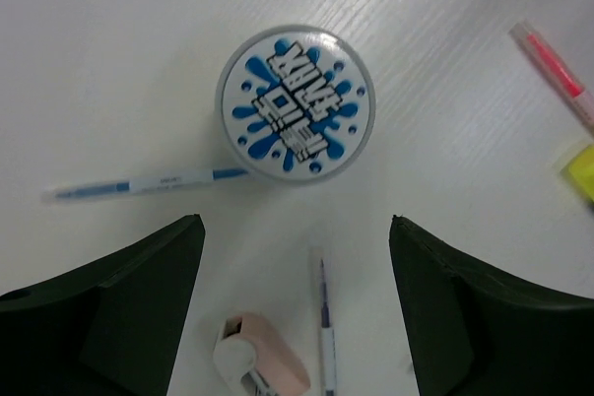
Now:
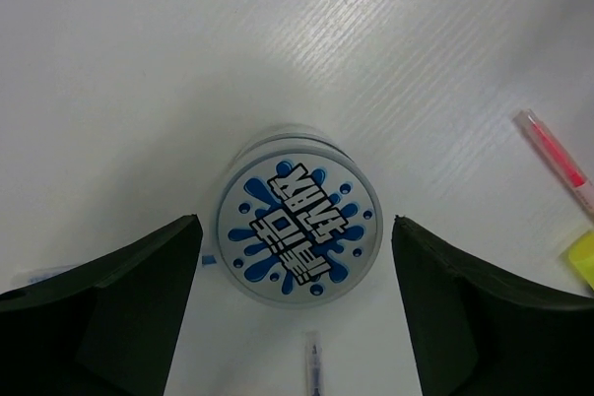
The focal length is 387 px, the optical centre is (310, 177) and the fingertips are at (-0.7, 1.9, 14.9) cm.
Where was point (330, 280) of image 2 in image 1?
[328, 157]
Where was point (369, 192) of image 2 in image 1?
[361, 69]
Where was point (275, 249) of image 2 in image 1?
[275, 127]
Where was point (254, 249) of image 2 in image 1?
[256, 127]
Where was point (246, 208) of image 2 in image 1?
[248, 86]
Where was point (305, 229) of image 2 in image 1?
[303, 106]
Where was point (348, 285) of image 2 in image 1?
[345, 162]
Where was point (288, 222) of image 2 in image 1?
[286, 100]
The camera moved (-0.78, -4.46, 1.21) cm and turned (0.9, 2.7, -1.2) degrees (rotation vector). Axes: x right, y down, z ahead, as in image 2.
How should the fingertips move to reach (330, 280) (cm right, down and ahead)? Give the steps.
In image 1: (328, 157)
Lens distortion: small
Corrected for the turn = (328, 157) rotated by (-0.9, -2.7, 1.2) degrees = (310, 163)
Shift in y = 163 - 280 = -117 px
Pixels from centre = 163 - 177 = -14 px
Depth = (focal length · move down - pixels from centre · move ahead) / shift = (387 · (-4.46) - (-14) · 1.21) / (-117) = (-1726.02 - (-16.94)) / (-117) = -1709.08 / (-117) = 14.6 cm
Right of the camera = (x - centre x) · depth / focal length = (330 - 310) · 14.6 / 387 = 0.8 cm
Down from the camera = (y - centre y) · depth / focal length = (280 - 177) · 14.6 / 387 = 3.9 cm
From the fingertips = (right, down, depth) - fingertips = (0.8, 3.9, 14.6) - (-0.7, 1.9, 14.9) = (1.5, 2.0, -0.3) cm
Would closing now pinch that exact spot? maybe
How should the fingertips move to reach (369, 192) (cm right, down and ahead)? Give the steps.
In image 1: (361, 69)
Lens distortion: small
Corrected for the turn = (361, 69) rotated by (-0.9, -2.7, 1.2) degrees = (345, 77)
Shift in y = 77 - 192 = -115 px
Pixels from centre = 77 - 177 = -100 px
Depth = (focal length · move down - pixels from centre · move ahead) / shift = (387 · (-4.46) - (-100) · 1.21) / (-115) = (-1726.02 - (-121)) / (-115) = -1605.02 / (-115) = 14.0 cm
Right of the camera = (x - centre x) · depth / focal length = (369 - 310) · 14.0 / 387 = 2.1 cm
Down from the camera = (y - centre y) · depth / focal length = (192 - 177) · 14.0 / 387 = 0.5 cm
From the fingertips = (right, down, depth) - fingertips = (2.1, 0.5, 14.0) - (-0.7, 1.9, 14.9) = (2.8, -1.4, -0.9) cm
Would closing now pinch that exact spot? maybe
